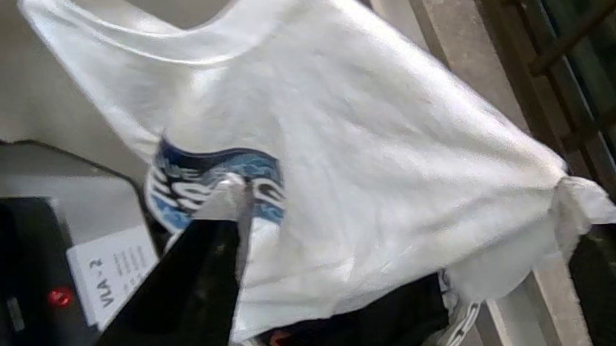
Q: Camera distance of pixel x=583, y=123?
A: It's about 67.3 centimeters away.
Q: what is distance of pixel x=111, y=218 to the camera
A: About 67.2 centimeters.
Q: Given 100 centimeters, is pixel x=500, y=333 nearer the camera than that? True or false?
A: true
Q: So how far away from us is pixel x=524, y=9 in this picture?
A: I'd say 73.6 centimeters.
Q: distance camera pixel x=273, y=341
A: 58.4 centimeters or so.
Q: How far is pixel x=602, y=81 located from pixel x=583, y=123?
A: ~7.2 centimeters
